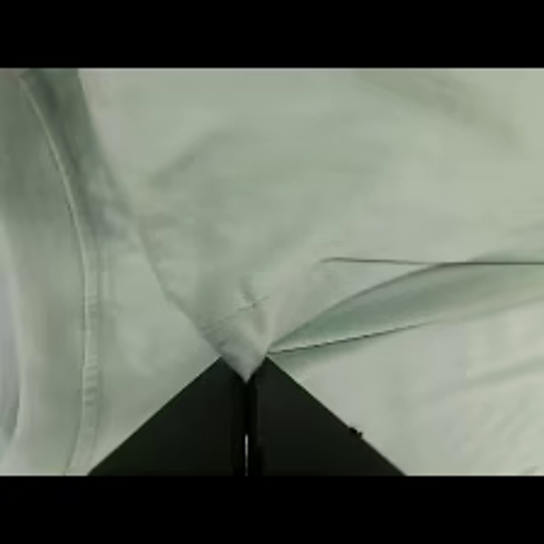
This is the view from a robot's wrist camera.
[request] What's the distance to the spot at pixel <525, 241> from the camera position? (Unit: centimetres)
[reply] 28.6 centimetres
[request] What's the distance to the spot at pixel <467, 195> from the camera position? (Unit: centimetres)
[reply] 25.8 centimetres
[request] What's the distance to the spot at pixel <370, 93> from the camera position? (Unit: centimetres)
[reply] 21.7 centimetres
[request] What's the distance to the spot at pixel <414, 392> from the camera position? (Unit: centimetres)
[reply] 30.1 centimetres
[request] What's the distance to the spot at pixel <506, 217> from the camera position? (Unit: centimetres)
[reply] 27.3 centimetres
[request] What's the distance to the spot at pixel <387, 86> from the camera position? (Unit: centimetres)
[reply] 21.9 centimetres
